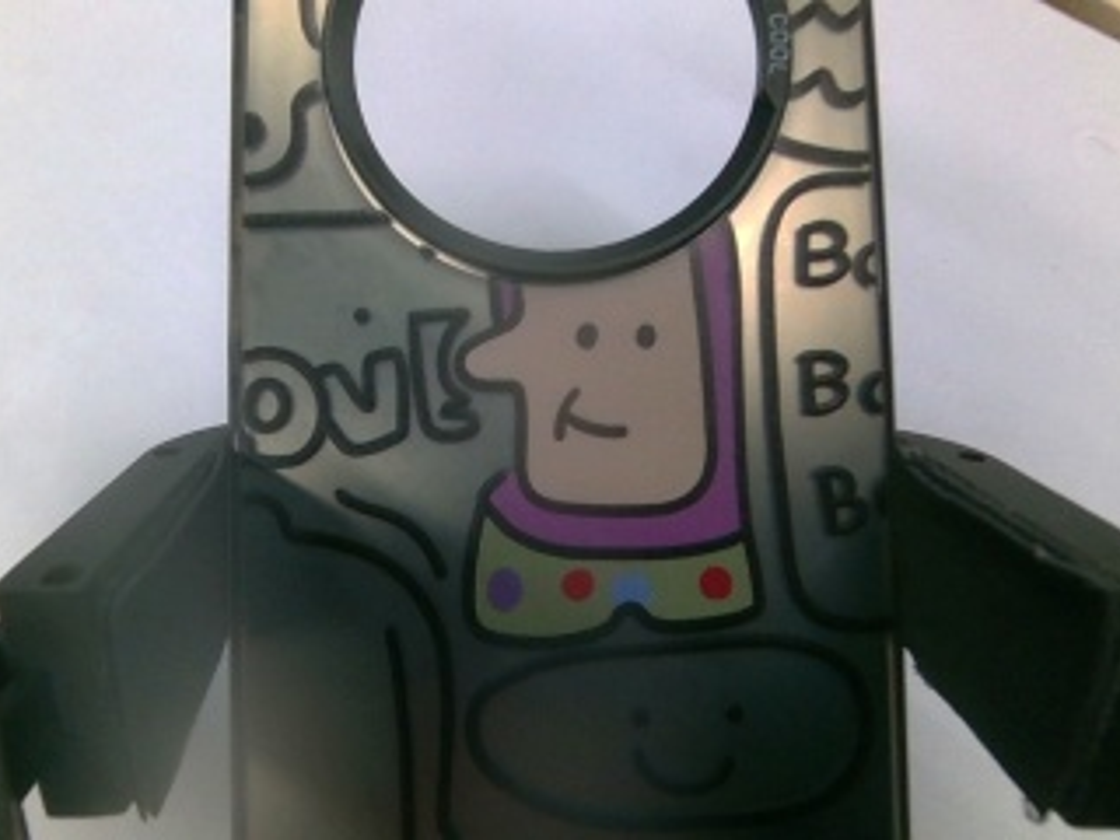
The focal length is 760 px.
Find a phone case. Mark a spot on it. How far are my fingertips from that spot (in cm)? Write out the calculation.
Where the fingertips would meet: at (545, 477), depth ≈ 11.2 cm
Phone case: at (565, 649), depth ≈ 8.1 cm
Forward = object depth − fingertip depth = 8.1 − 11.2 = -3.1 cm
Right of the fingertips ≈ 0.0 cm
Down from the fingertips ≈ 1.6 cm
Total distance = √(forward² + right² + down²) = √((-3.1)² + 0.0² + 1.6²) = 3.5 cm
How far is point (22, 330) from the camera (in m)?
0.166
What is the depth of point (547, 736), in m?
0.080
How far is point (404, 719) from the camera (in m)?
0.081
